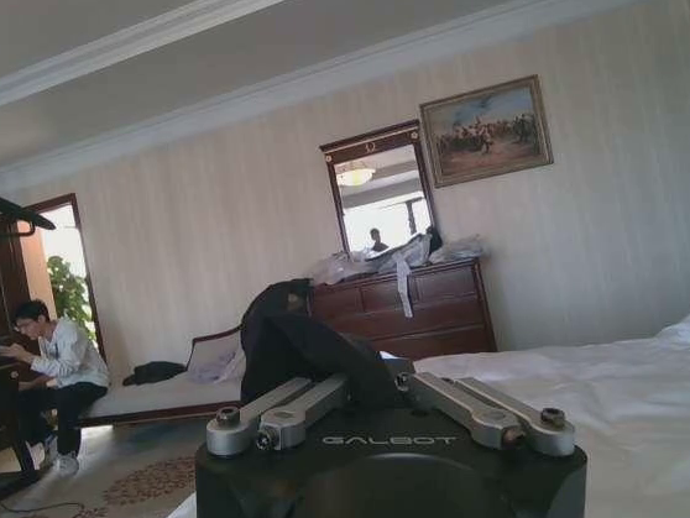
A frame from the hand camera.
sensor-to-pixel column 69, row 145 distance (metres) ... 4.24
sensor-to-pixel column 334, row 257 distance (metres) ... 3.31
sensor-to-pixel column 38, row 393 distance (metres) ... 3.39
